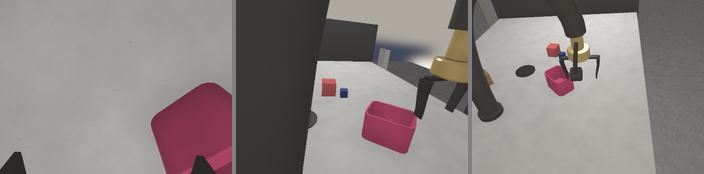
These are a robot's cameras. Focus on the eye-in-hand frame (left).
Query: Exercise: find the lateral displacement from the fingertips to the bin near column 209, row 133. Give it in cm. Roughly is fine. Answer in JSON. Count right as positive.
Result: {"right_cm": 7}
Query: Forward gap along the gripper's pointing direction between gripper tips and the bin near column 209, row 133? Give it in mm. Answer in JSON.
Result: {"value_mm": 18}
